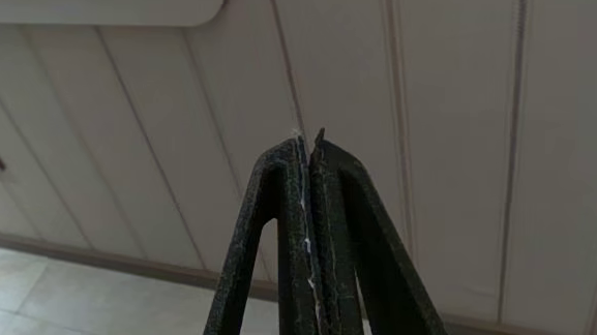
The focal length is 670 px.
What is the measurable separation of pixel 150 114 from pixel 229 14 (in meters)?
0.215

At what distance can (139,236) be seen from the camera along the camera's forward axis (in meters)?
1.086

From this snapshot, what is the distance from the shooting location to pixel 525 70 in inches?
24.30

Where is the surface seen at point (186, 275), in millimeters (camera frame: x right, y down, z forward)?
(-196, 187, 1149)

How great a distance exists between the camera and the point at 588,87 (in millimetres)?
608

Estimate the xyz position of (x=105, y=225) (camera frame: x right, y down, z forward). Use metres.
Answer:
(-0.326, 0.098, 1.101)

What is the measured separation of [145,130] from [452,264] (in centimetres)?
42.5

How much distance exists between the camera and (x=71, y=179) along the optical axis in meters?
1.017

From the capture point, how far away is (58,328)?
1189 millimetres

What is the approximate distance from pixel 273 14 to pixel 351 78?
10.1 cm

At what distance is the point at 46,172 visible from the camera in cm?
102.6

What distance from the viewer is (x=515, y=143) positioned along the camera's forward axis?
2.226 feet

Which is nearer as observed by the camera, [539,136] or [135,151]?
[539,136]

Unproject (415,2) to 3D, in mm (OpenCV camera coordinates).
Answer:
(101, -145, 603)

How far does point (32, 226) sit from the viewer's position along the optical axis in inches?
46.98

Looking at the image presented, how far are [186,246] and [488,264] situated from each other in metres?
0.469

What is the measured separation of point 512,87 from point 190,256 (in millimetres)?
627

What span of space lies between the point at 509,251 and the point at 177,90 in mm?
431

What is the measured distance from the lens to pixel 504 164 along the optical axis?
70.3 cm
